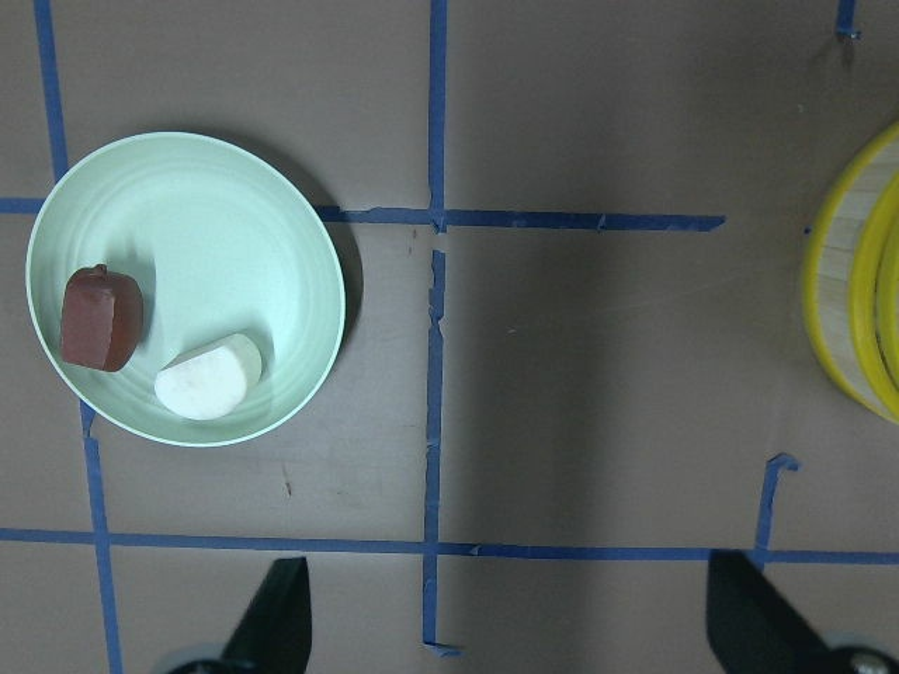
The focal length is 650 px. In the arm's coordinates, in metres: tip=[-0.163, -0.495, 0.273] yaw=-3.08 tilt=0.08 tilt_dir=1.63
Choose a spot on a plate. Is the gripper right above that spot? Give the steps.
Plate: at (226, 252)
Spot straight below the gripper: (474, 342)
Error right in the image ≈ -0.159 m
Error up in the image ≈ 0.065 m
Image right, in the arm's axes = (cos(yaw), sin(yaw)) = (cos(-3.08), sin(-3.08)) = (-0.998, -0.062)
Image up, in the arm's axes = (-sin(yaw), cos(yaw)) = (0.062, -0.998)
Move = error right × image right + error up × image up = -0.159 × (-0.998, -0.062) + 0.065 × (0.062, -0.998) = (0.163, -0.055) m
New position = tip + move = (-0.163, -0.495) + (0.163, -0.055) = (0.000, -0.550) m
Distance to move = √(0.163² + (-0.055)²) = 0.172 m
Lined up (within 0.02 m)? 0.172 ≥ 0.02, so no
